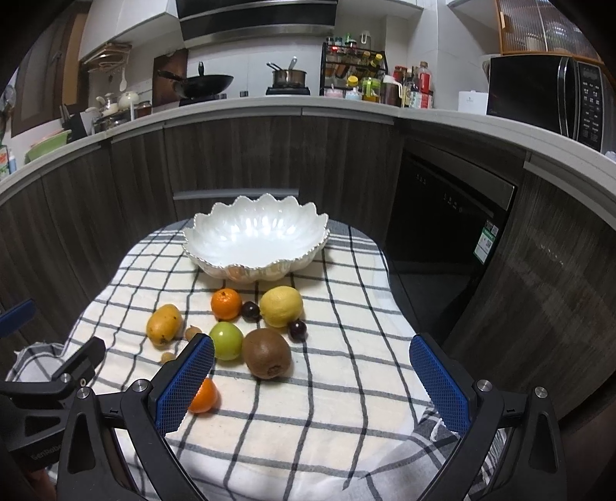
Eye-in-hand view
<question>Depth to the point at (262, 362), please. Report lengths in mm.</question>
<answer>237 millimeters</answer>
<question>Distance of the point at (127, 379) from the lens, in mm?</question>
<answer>218 millimeters</answer>
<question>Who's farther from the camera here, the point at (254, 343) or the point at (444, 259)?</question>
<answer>The point at (444, 259)</answer>
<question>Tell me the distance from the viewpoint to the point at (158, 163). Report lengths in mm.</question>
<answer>830 millimeters</answer>
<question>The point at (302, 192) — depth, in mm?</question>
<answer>954 millimeters</answer>
